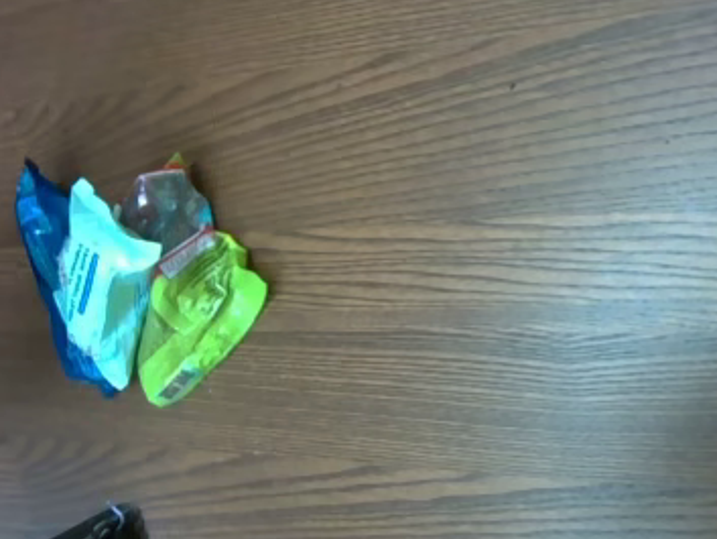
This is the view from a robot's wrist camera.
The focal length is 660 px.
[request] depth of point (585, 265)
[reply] Approximately 392 mm
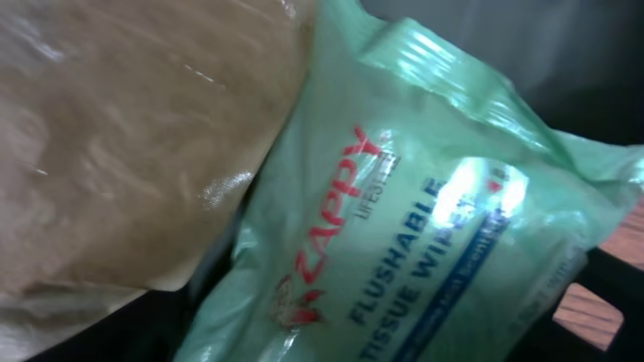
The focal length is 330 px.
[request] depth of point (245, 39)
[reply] Approximately 108 mm
